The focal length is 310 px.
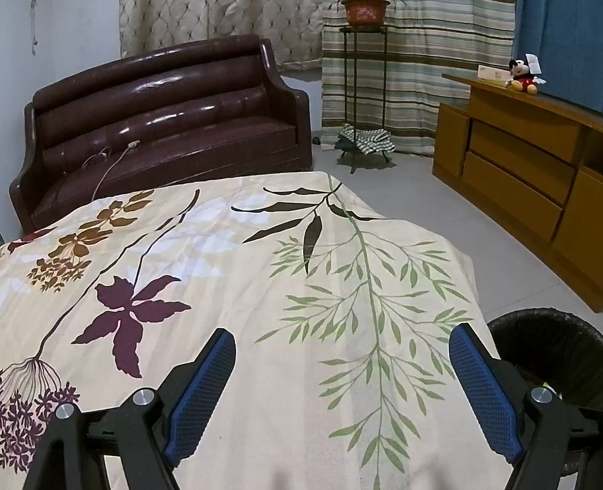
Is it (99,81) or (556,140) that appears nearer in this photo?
(556,140)

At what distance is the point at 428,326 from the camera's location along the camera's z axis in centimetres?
22.8

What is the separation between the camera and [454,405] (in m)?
0.169

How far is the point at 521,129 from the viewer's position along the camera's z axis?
1.042m

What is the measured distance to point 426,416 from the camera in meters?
0.168

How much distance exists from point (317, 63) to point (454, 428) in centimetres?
253.1

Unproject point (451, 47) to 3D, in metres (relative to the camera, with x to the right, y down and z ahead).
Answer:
(0.962, -1.359, 1.621)

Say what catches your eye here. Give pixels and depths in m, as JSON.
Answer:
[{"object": "dark-brown leather sofa", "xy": [164, 112], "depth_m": 1.868}, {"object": "black bag", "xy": [586, 346], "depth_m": 0.285}, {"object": "cream floral-print bedspread", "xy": [246, 315], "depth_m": 0.261}, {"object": "yellow-brown wooden cabinet", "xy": [541, 173], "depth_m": 1.014}]

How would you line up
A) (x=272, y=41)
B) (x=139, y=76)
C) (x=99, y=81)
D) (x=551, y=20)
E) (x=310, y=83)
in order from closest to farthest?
(x=551, y=20) < (x=99, y=81) < (x=139, y=76) < (x=272, y=41) < (x=310, y=83)

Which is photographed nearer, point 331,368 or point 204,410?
point 204,410

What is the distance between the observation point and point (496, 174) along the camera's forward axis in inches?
51.43

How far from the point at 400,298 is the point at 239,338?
14.0 cm

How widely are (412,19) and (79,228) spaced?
2251 millimetres

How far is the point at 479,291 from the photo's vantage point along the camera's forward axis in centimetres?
104.3

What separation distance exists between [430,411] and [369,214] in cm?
28.9

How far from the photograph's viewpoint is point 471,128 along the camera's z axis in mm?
1416

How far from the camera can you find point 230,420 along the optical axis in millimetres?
183

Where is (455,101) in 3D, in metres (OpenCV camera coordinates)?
(1.040, -1.020, 1.818)
